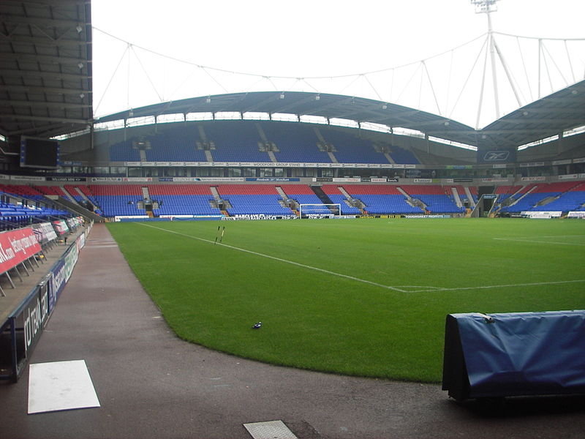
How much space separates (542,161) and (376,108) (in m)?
29.5

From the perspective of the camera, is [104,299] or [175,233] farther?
[175,233]

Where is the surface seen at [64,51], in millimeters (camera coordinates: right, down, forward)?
(-13879, -10225, 30531)

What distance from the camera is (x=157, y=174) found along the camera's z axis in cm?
7694

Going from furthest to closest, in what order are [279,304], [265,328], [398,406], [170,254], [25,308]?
[170,254]
[279,304]
[265,328]
[25,308]
[398,406]

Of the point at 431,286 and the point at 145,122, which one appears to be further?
the point at 145,122

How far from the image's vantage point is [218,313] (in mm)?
10180

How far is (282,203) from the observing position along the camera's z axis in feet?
249

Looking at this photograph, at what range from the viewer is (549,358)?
18.1 feet

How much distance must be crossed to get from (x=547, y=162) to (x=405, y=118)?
24433 millimetres

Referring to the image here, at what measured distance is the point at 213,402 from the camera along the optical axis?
566 cm

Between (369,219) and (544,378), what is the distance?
5823 centimetres

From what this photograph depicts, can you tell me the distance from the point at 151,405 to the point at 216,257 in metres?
15.0

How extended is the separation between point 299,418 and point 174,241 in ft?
84.3

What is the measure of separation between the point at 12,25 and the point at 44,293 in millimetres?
23076

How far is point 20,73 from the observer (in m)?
33.5

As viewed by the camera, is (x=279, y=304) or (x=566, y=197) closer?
(x=279, y=304)

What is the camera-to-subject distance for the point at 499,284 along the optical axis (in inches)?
508

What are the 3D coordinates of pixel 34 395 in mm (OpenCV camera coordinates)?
(-3020, 2061, 5871)

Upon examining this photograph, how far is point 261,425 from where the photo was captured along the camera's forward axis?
16.5 feet

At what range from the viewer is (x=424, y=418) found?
522 centimetres

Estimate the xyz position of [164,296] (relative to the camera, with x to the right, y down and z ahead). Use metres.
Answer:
(-3.10, 1.86, 12.11)

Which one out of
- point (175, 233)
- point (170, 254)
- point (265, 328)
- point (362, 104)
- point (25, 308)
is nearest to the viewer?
point (25, 308)
